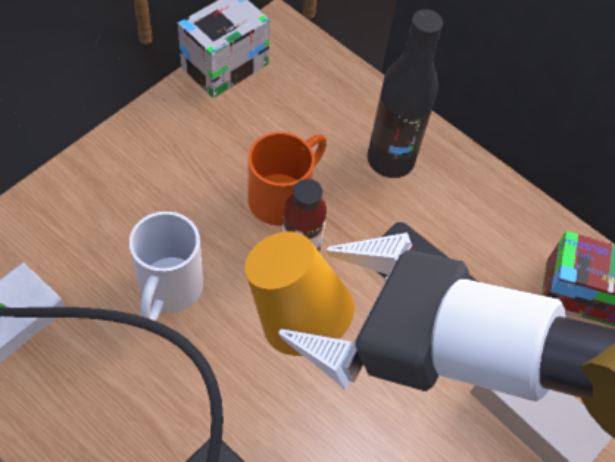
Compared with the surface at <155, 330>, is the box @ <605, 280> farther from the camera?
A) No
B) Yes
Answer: B) Yes
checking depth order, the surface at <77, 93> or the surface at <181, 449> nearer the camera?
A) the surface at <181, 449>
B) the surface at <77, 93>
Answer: A) the surface at <181, 449>
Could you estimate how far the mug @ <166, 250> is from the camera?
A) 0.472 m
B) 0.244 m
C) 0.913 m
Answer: C) 0.913 m
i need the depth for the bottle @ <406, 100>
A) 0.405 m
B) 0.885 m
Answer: B) 0.885 m
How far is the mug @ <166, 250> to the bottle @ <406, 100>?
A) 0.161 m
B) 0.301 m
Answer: B) 0.301 m
